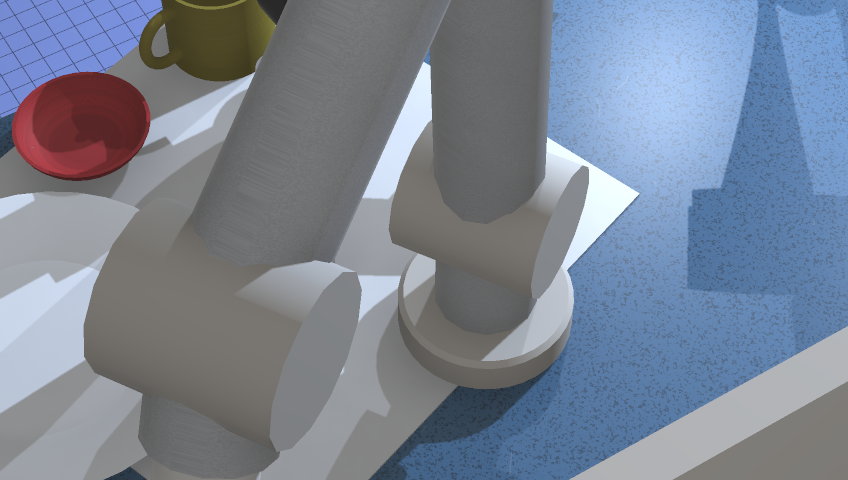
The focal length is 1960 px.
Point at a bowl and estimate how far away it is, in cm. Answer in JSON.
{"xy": [81, 126], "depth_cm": 156.1}
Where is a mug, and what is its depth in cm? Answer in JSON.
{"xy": [209, 37], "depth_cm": 155.3}
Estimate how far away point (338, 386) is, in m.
1.420
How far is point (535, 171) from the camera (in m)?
1.271
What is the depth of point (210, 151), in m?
1.551
